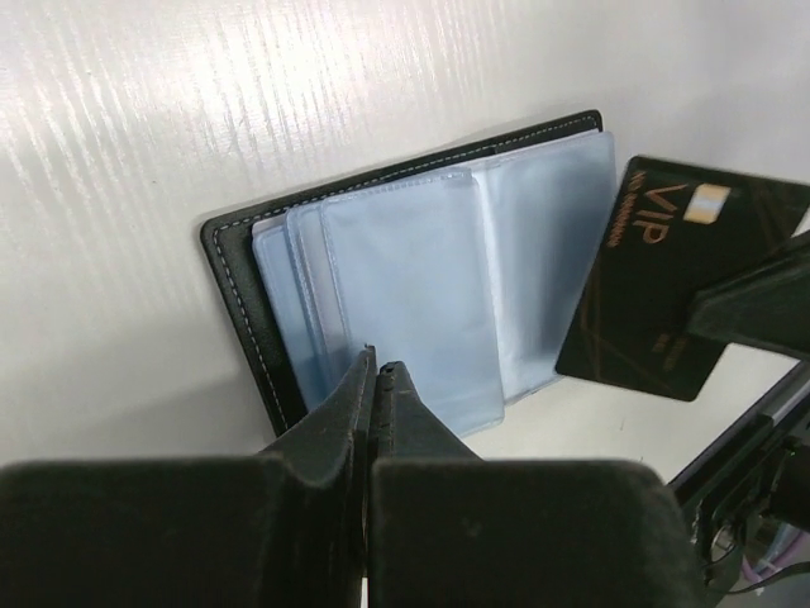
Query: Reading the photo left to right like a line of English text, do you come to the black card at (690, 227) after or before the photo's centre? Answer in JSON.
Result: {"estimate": "after"}
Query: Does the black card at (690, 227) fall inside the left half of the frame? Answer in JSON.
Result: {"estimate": "no"}
